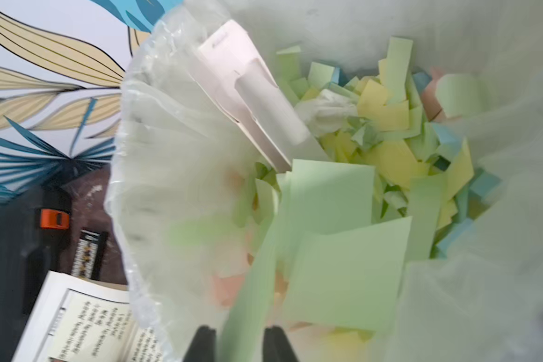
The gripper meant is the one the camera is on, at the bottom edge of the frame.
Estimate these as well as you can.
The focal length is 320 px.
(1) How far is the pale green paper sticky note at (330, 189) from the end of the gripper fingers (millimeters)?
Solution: Around 129 mm
